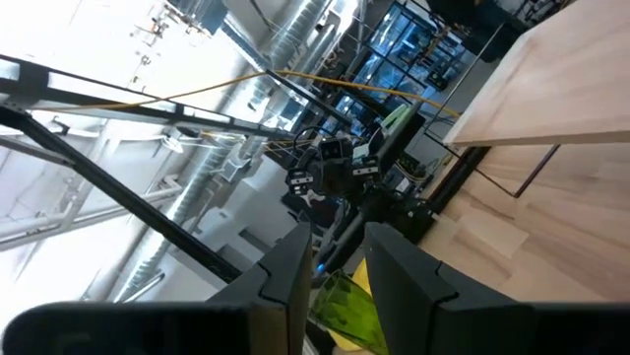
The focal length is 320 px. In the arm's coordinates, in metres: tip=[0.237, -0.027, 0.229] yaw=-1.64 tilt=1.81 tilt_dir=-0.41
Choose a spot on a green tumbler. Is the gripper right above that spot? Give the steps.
Green tumbler: at (345, 309)
Going straight down, the gripper lands: below the picture
Gap right in the picture ≈ -0.101 m
Gap up in the picture ≈ 0.388 m
Picture right, in the arm's axes = (cos(yaw), sin(yaw)) = (cos(-1.64), sin(-1.64)) = (-0.069, -0.998)
Picture up, in the arm's axes = (-sin(yaw), cos(yaw)) = (0.998, -0.069)
Move = gap right × picture right + gap up × picture up = -0.101 × (-0.069, -0.998) + 0.388 × (0.998, -0.069) = (0.394, 0.074) m
Target = tip + move = (0.237, -0.027) + (0.394, 0.074) = (0.631, 0.047) m
Length of the move = √(0.394² + 0.074²) = 0.401 m
Lined up (within 0.02 m)? 0.401 ≥ 0.02, so no
